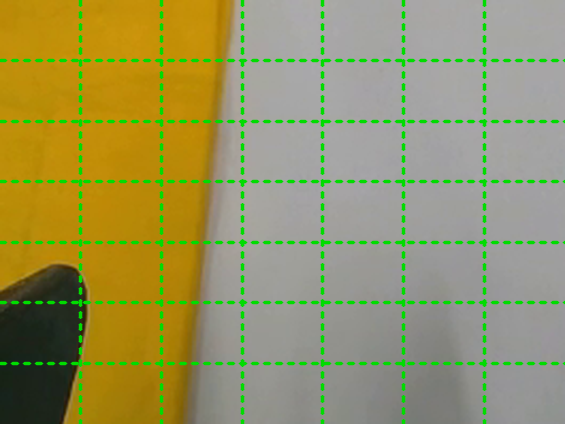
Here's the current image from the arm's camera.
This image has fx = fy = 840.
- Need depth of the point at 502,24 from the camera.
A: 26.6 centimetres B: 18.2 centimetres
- A: 26.6 centimetres
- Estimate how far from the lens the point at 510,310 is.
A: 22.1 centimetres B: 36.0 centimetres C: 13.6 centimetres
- A: 22.1 centimetres
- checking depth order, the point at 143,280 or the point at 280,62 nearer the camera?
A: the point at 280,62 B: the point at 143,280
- B: the point at 143,280
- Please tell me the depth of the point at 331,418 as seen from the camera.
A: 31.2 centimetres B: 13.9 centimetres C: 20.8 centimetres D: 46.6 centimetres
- C: 20.8 centimetres
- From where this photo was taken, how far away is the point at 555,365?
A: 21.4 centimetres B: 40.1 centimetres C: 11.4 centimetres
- A: 21.4 centimetres
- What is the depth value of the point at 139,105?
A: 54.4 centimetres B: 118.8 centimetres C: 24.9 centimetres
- C: 24.9 centimetres
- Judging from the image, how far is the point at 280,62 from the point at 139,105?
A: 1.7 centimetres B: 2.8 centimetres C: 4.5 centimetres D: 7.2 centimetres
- C: 4.5 centimetres
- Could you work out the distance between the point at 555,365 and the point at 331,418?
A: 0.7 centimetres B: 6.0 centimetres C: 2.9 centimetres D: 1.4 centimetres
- B: 6.0 centimetres
